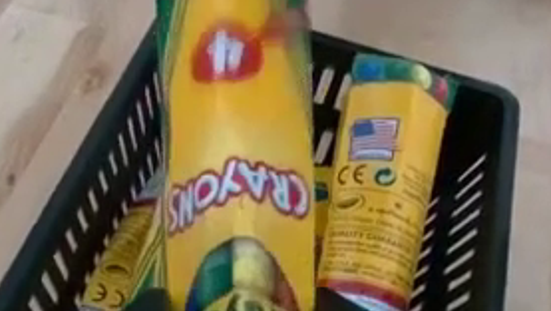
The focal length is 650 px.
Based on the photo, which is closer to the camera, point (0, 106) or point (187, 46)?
point (187, 46)

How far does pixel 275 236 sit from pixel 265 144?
0.016 m

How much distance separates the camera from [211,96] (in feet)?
0.365

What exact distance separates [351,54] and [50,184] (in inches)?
4.24

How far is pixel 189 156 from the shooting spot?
109 mm

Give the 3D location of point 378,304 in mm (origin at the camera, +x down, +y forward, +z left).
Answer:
(36, 158, -24)

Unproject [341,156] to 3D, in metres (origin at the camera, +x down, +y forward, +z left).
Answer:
(0.001, 0.178, -0.017)

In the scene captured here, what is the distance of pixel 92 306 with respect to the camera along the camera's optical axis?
157mm

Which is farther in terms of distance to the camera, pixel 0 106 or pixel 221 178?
pixel 0 106

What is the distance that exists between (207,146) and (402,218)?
0.076 metres

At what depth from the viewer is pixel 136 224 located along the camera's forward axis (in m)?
0.172

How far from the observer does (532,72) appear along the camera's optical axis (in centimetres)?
29.1

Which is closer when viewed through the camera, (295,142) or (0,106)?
(295,142)

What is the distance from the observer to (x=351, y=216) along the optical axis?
6.55 inches

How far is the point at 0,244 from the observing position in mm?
197

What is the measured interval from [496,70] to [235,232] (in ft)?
0.711

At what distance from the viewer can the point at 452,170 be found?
0.668ft
